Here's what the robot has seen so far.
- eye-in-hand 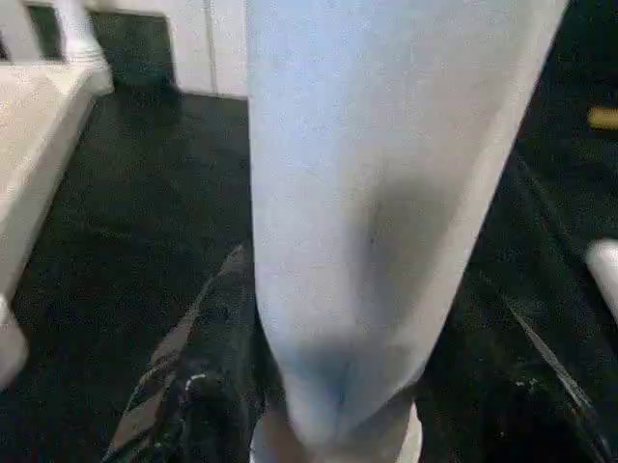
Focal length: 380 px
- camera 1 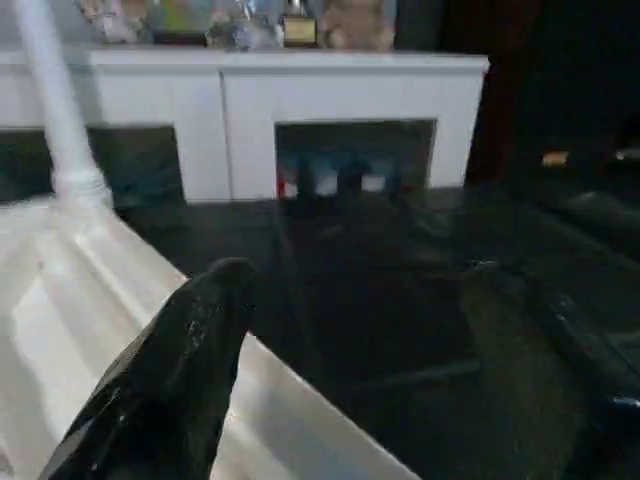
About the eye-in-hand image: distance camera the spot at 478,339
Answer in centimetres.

6.9 cm

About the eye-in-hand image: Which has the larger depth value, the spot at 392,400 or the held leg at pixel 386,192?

the spot at 392,400

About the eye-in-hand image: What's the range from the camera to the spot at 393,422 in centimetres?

8.7 cm

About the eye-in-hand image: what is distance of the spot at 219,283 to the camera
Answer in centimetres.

7.9 cm

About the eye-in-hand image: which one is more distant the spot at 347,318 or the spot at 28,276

the spot at 28,276

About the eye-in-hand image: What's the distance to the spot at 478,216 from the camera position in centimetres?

6.2 cm

